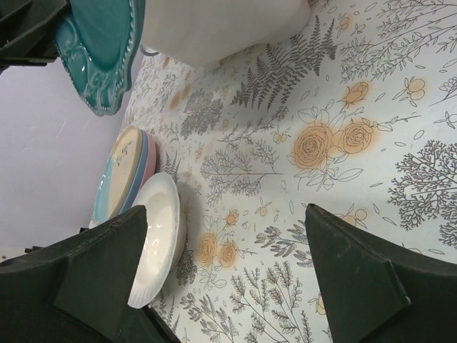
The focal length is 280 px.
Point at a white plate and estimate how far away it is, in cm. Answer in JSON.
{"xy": [159, 218], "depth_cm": 42.1}
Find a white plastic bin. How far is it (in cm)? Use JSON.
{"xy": [197, 32], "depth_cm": 33.9}
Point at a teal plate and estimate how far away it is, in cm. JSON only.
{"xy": [97, 37], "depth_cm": 21.7}
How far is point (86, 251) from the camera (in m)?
0.085
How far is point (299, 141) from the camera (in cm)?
26.4
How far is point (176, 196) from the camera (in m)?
0.344
